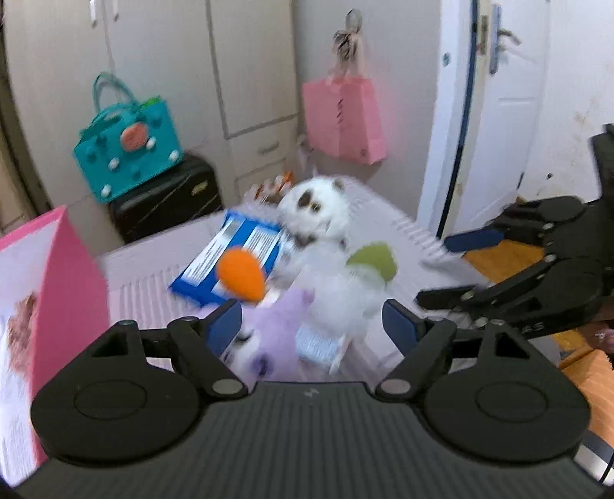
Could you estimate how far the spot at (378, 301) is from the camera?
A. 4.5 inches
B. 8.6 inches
B
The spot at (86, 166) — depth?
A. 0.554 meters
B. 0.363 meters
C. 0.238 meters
A
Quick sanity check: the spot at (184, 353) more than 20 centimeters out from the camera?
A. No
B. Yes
A
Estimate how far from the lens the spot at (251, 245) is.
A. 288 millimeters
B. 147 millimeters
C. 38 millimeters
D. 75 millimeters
A
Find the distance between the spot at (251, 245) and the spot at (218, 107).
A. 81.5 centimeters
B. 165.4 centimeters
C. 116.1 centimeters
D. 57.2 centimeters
A
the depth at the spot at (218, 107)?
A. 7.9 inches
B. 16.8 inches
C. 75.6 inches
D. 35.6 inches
D
